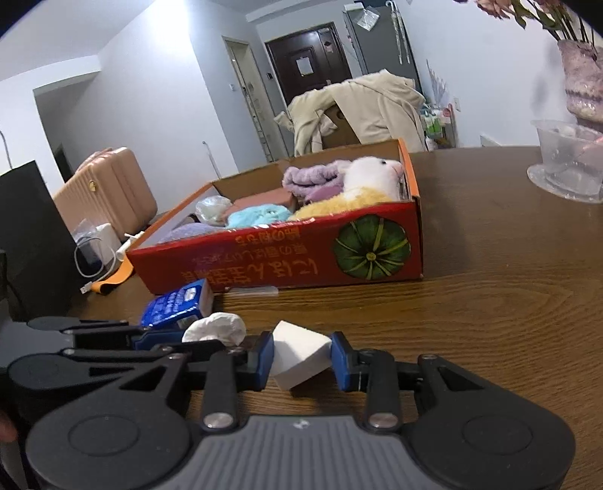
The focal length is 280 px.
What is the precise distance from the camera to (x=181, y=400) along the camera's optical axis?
7.5 cm

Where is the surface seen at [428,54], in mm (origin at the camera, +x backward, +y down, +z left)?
(-1461, -1623, -932)

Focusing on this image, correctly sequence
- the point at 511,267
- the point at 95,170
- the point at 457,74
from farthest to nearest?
the point at 457,74 > the point at 95,170 > the point at 511,267

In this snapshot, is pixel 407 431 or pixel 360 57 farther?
pixel 360 57

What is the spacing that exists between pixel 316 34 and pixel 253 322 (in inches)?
186.57

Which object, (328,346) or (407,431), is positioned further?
(328,346)

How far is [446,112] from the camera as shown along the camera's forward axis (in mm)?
1445

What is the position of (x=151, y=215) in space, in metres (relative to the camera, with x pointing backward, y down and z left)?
(-0.651, -0.148, 0.400)

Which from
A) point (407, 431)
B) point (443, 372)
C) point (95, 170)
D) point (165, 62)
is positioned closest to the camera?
point (407, 431)

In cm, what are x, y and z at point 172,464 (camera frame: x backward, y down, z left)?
(-3.8, 3.5, 2.4)

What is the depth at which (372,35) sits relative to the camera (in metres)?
1.91

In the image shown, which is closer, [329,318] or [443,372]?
[443,372]

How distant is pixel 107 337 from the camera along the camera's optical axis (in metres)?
0.17

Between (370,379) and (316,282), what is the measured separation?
0.532 feet

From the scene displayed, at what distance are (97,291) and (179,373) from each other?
459 millimetres

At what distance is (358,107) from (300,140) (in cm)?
25.5

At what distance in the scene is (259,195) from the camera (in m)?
0.41

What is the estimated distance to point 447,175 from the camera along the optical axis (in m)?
0.36

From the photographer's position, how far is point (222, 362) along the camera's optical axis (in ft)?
0.29

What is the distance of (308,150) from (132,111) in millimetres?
2774

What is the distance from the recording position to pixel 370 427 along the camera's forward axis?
0.05m

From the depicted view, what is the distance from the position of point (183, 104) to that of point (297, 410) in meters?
3.03

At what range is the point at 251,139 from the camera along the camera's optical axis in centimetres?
297.9
